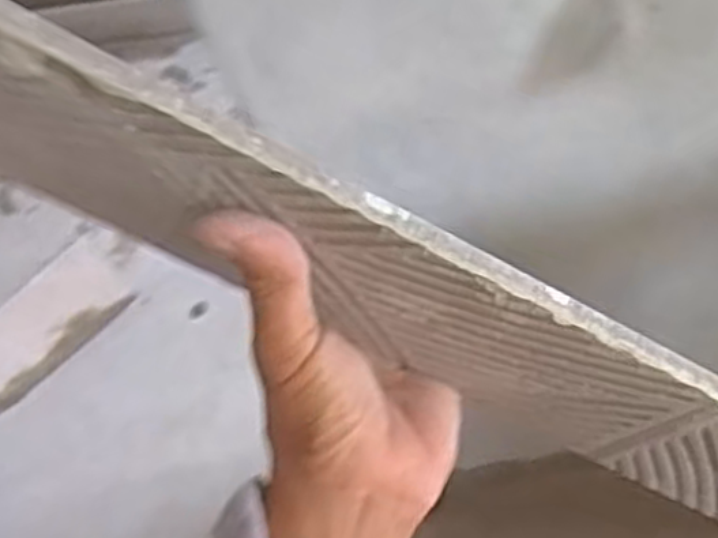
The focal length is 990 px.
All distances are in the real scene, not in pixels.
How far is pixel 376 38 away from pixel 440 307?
10.15 inches

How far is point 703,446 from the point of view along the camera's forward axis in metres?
0.358

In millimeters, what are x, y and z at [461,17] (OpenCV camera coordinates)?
(59, -137, 551)

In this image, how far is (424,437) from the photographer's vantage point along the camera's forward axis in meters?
0.366

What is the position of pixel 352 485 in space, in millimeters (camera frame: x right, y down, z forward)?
(-1, 76, 347)

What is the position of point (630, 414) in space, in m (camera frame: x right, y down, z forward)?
(0.103, 0.055, 0.358)

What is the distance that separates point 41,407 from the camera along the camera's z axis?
60.26 inches

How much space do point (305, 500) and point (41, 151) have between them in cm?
14.7

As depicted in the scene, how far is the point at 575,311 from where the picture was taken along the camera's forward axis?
0.318 metres

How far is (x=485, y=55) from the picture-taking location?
577 millimetres

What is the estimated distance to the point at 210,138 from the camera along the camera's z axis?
30.2 cm

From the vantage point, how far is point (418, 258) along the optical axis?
1.034ft

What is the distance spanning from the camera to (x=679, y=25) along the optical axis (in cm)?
54.9

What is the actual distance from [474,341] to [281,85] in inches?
10.91

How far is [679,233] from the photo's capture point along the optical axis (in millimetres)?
746
